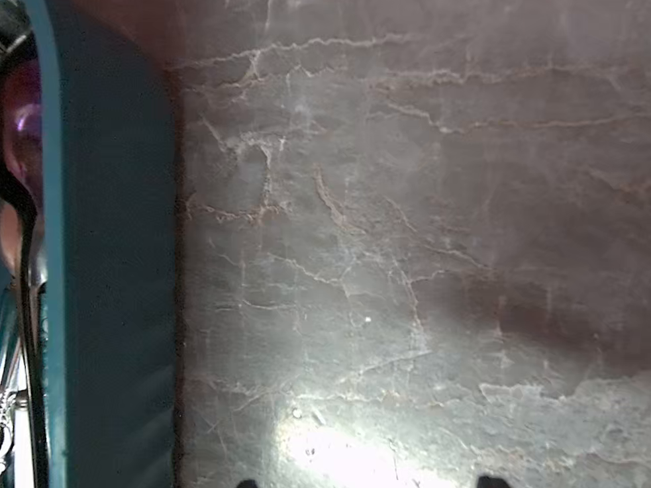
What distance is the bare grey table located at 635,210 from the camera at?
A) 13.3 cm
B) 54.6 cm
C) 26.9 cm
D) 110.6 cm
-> A
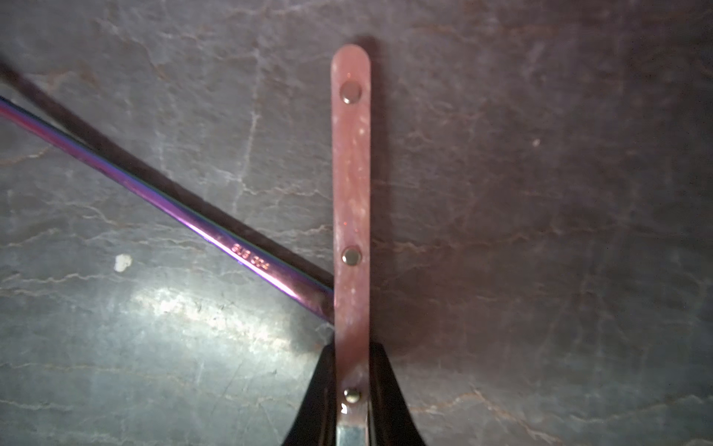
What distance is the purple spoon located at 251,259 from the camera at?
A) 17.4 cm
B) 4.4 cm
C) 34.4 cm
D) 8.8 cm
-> D
